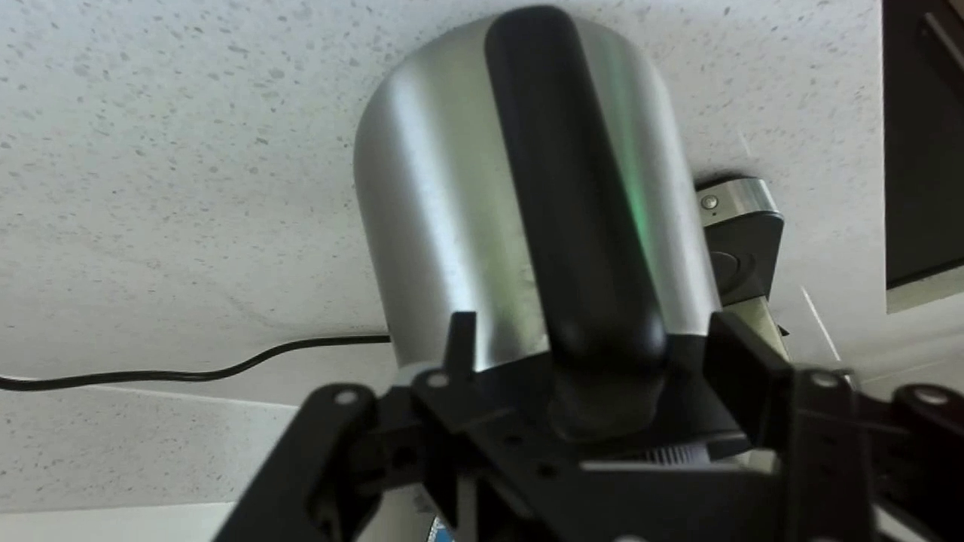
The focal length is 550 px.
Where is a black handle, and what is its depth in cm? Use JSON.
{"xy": [597, 296], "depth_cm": 15.0}
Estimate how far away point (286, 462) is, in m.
0.093
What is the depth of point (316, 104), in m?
0.245
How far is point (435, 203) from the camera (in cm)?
19.6
